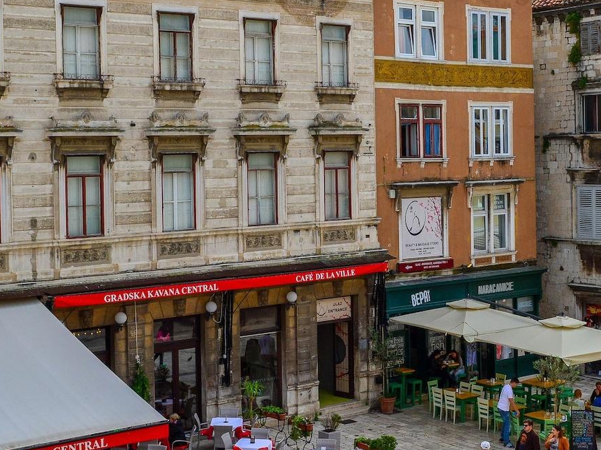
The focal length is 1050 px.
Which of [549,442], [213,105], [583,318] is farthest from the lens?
[583,318]

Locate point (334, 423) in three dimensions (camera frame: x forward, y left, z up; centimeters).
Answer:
(2350, -75, -438)

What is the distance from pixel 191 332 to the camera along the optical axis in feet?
85.3

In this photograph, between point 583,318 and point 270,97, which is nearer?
point 270,97

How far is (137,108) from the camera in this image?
24.4 meters

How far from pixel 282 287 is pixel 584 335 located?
7.69 m

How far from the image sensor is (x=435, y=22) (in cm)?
3072

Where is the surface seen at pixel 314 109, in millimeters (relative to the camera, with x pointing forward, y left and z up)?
(27623, -366, 3047)

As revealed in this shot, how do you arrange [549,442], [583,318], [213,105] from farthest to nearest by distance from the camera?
[583,318] → [213,105] → [549,442]

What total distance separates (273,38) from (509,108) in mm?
9482

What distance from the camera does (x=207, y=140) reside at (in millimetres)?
25454

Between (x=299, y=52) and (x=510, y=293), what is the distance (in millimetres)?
11158

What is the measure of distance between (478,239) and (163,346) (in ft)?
37.1

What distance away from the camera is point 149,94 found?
2461 cm

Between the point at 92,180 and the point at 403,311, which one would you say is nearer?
the point at 92,180

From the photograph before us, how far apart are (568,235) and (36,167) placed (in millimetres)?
19424

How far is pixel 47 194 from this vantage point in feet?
75.9

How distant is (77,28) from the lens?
23.6 m

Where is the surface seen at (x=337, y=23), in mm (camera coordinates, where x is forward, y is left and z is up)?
(28155, -990, 5450)

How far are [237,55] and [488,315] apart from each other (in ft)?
31.3

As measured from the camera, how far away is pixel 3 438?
1766 cm

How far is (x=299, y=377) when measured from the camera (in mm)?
27697

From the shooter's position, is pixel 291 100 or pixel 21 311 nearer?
pixel 21 311
